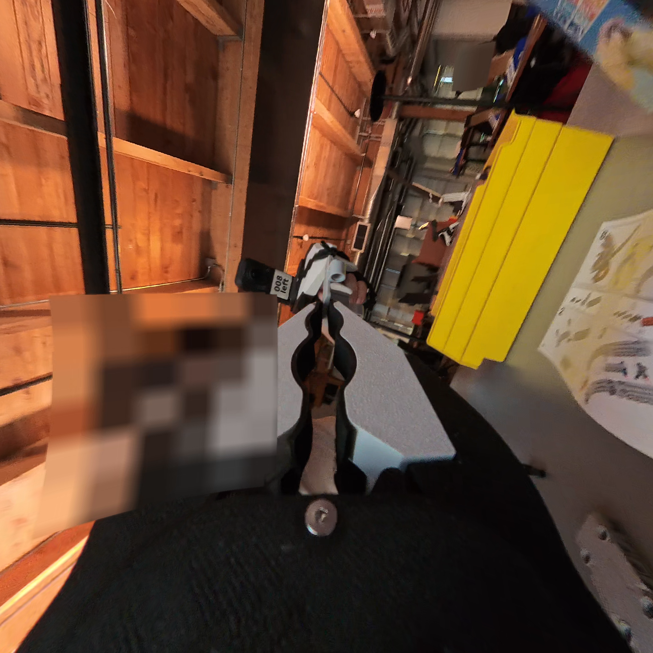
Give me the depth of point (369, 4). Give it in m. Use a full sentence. Looking through the camera, point (369, 4) is about 3.8 m away.
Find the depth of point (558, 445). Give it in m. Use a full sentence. The camera is separated from point (558, 445) by 0.2 m.
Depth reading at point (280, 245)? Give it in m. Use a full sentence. Point (280, 245) has a depth from the camera of 3.1 m.
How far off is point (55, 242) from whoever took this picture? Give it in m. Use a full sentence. The camera depth at point (55, 242) is 2.1 m.
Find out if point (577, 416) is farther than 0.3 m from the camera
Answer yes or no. no
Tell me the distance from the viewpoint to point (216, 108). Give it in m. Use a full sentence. Along the camera's viewing axis, point (216, 108) is 2.9 m out.
